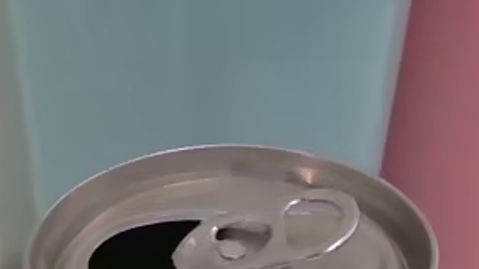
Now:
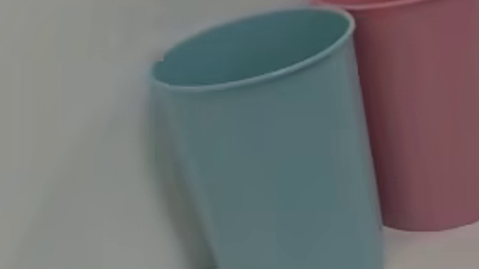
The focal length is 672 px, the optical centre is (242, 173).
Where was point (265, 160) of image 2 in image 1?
[196, 43]
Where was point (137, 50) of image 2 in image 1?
out of view
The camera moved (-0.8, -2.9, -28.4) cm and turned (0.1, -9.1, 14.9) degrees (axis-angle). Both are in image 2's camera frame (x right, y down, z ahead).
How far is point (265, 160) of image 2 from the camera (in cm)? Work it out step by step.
Same point in image 1: (196, 43)
Lens distortion: small
With the camera's turn undone = (196, 43) rotated by (-0.1, 9.1, -14.9) degrees = (270, 47)
Parallax in y = 47 - 160 = -113 px
Pixels from centre = 47 - 173 = -126 px
Depth = (focal length × move down - pixels from centre × move ahead) / parallax = (672 × (-2.9) - (-126) × (-28.4)) / (-113) = (-1948.8 - 3578.4) / (-113) = -5527.2 / (-113) = 48.9 cm
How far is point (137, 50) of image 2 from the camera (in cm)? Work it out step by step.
Same point in image 1: out of view, so can't triangulate
Depth by eye ≈ 55.6 cm
